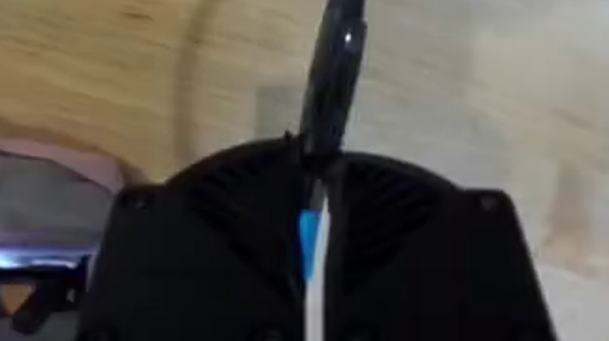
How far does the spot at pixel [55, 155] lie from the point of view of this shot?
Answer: about 31.2 cm
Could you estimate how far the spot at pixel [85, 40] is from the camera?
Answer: about 30.2 cm
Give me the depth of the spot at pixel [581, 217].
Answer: about 31.3 cm
